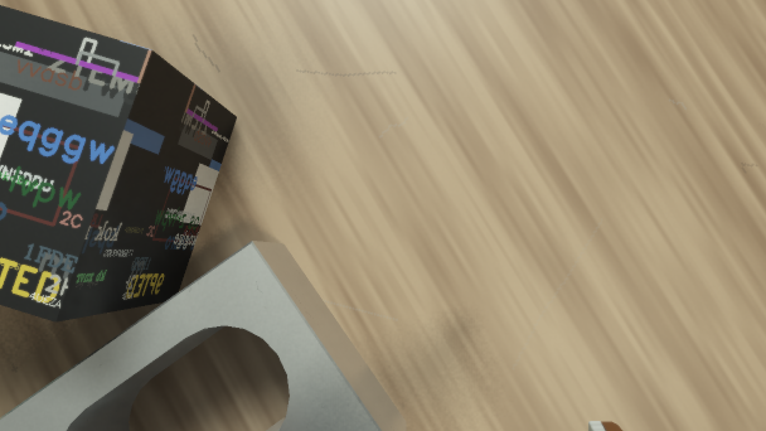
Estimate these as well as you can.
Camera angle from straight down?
4 degrees
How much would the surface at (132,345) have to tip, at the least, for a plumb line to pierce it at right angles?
0 degrees
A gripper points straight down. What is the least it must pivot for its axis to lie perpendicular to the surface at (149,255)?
90 degrees
